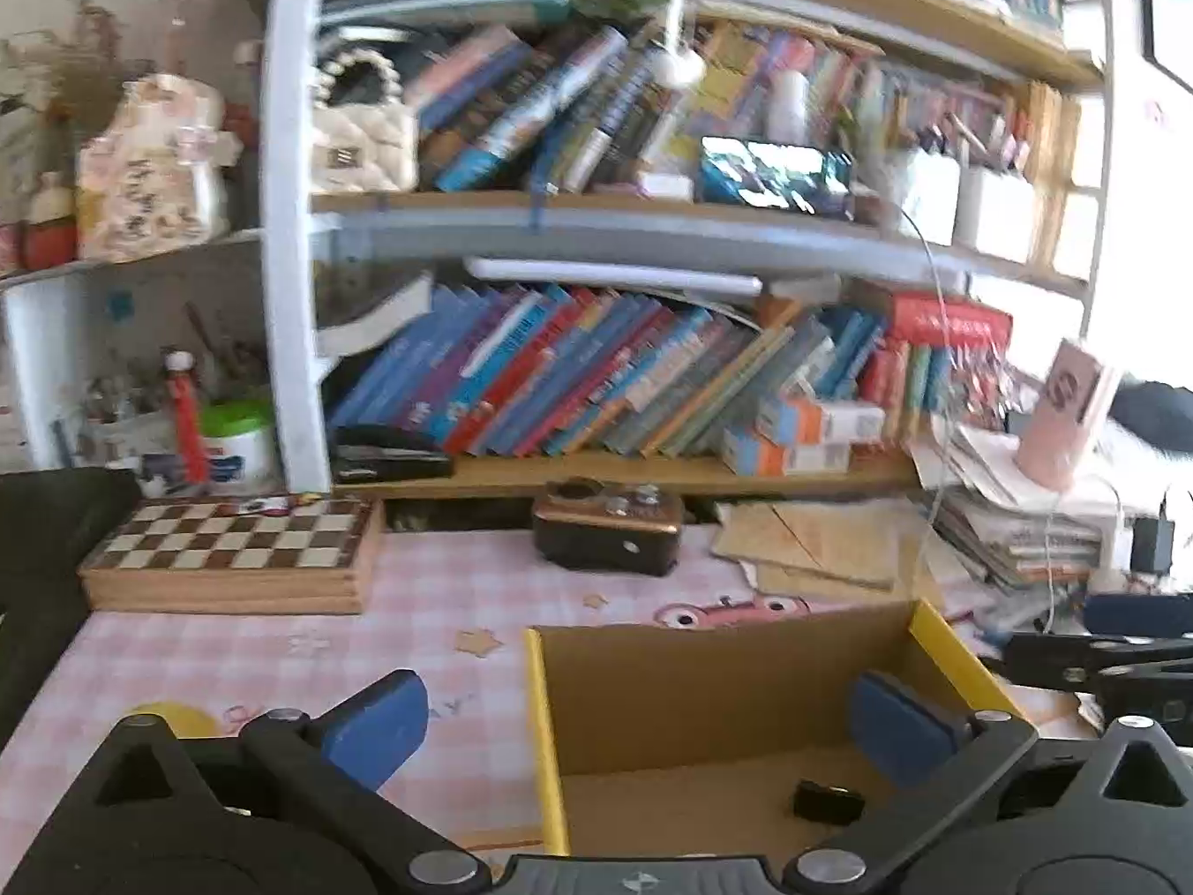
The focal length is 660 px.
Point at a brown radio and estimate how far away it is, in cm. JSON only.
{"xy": [610, 524], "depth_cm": 56.8}
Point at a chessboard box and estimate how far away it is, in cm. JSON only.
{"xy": [237, 550], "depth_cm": 48.6}
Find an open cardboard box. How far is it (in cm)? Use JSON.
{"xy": [713, 701], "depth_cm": 36.5}
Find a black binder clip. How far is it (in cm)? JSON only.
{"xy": [827, 801], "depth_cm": 35.1}
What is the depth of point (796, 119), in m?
0.567
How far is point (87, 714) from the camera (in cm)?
34.6
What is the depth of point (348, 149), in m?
0.472
